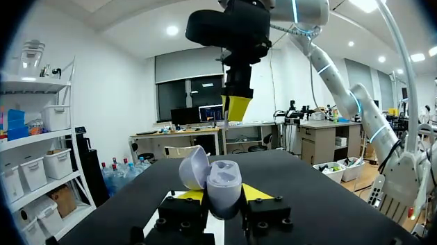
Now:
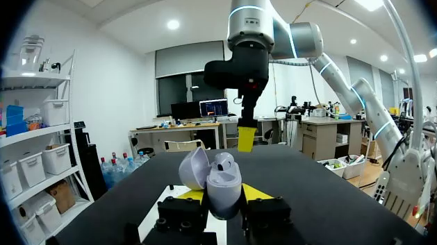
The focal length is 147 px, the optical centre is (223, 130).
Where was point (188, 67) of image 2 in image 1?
[187, 73]
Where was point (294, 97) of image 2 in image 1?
[292, 101]
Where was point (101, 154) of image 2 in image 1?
[102, 159]
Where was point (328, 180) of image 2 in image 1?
[325, 183]
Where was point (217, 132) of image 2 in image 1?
[216, 138]
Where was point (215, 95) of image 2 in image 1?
[214, 100]
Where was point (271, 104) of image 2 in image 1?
[270, 108]
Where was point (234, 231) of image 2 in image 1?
[231, 233]
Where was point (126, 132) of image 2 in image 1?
[127, 138]
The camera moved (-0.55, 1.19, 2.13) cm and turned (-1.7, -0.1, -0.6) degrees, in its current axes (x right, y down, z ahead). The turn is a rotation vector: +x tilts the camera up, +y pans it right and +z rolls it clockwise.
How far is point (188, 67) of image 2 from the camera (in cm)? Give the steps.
Same point in image 1: (187, 73)
Lens distortion: too large to triangulate
Depth ≈ 293.6 cm
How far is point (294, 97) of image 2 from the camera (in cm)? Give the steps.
Same point in image 1: (292, 101)
Lens distortion: too large to triangulate
Depth ≈ 209.2 cm
